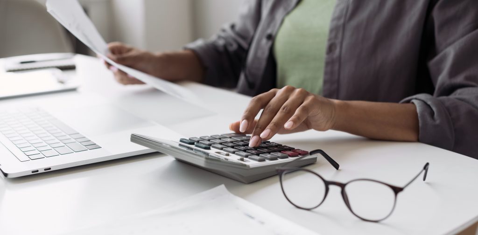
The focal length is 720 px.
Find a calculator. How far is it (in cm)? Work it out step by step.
Pixel: (230, 155)
Endpoints: (131, 140), (314, 162)
Span in pixels = sqrt((314 - 131)^2 + (162 - 140)^2) = 184 px
Actual span ≈ 19.4 cm
Depth = focal length * actual span / span in pixels = 720 * 19.4 / 184 = 75.9 cm
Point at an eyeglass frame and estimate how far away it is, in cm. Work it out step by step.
Pixel: (343, 185)
Endpoints: (278, 175), (423, 179)
Span in pixels = sqrt((423 - 278)^2 + (179 - 175)^2) = 145 px
Actual span ≈ 14.0 cm
Depth = focal length * actual span / span in pixels = 720 * 14.0 / 145 = 69.5 cm
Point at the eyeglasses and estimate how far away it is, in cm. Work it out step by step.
Pixel: (352, 191)
Endpoints: (280, 181), (424, 179)
Span in pixels = sqrt((424 - 280)^2 + (181 - 179)^2) = 144 px
Actual span ≈ 14.0 cm
Depth = focal length * actual span / span in pixels = 720 * 14.0 / 144 = 70.0 cm
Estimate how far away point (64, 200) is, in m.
0.710
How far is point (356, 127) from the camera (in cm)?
88.5
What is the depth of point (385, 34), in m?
1.078
